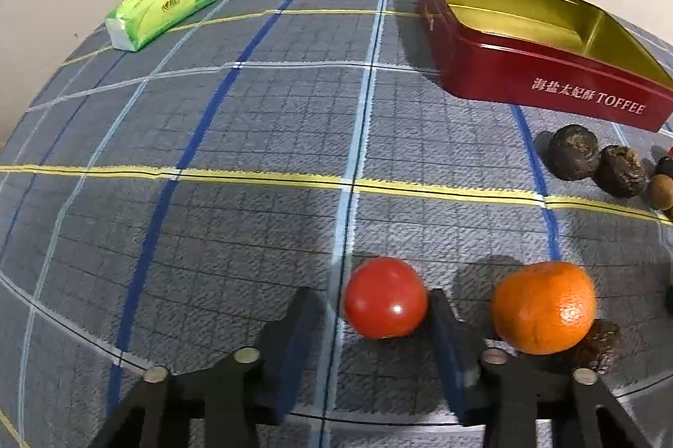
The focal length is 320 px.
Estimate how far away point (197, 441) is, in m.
0.091
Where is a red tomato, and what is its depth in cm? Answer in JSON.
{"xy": [386, 296], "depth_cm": 10.2}
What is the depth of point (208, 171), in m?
0.161
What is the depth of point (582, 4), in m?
0.242
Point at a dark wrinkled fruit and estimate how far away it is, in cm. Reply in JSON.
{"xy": [573, 146], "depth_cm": 15.1}
